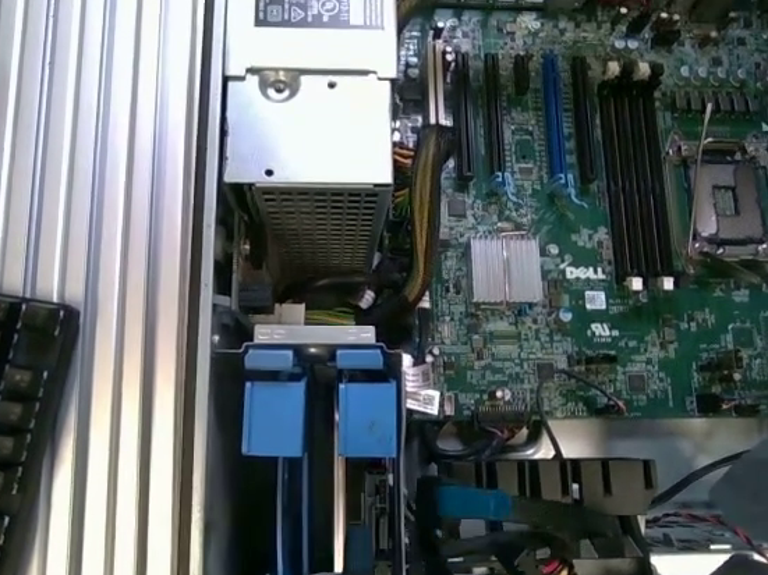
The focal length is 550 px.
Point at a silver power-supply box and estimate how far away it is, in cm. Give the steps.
Pixel: (311, 54)
Opposite edges: (226, 134), (389, 136)
Apparent size = √((389 − 226)² + (136 − 134)²) = 163 px
Actual size ≈ 6.0 cm
Distance from the camera = focal length × actual size ÷ apparent size = 550 × 6.0 ÷ 163 = 20.2 cm
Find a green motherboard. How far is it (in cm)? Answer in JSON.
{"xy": [689, 343], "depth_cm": 34.6}
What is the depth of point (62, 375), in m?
0.338
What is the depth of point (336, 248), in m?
0.270
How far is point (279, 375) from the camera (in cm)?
20.1
